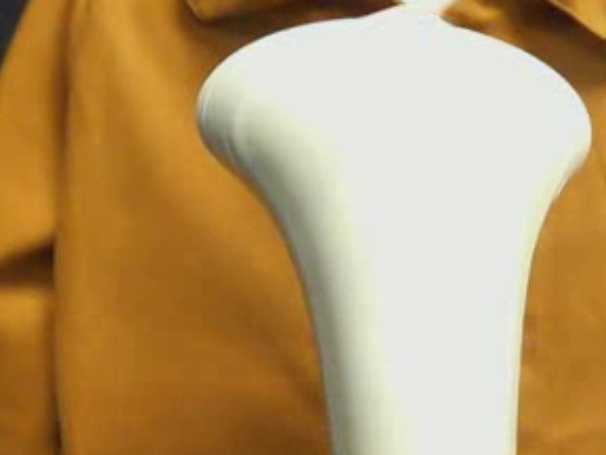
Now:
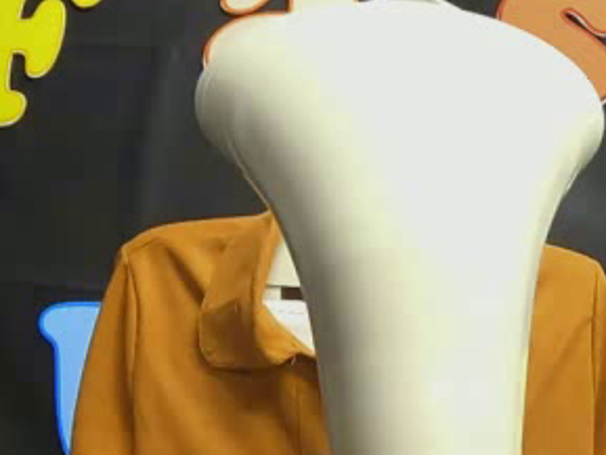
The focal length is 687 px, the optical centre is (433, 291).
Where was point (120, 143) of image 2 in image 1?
out of view
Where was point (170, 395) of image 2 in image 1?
[117, 62]
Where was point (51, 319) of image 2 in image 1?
hidden
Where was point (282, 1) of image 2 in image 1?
out of view
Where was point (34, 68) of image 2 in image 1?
out of view
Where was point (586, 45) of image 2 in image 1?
out of view
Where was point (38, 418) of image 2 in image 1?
hidden
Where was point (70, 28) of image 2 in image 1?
out of view
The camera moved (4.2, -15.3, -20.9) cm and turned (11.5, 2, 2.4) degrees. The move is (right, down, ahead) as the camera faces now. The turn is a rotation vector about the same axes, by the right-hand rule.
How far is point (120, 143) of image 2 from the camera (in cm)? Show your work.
Match in image 1: out of view, so can't triangulate
Estimated depth ≈ 94.4 cm
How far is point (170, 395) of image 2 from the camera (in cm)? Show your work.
Match in image 1: (117, 62)
Lens distortion: too large to triangulate
Estimated depth ≈ 51.0 cm
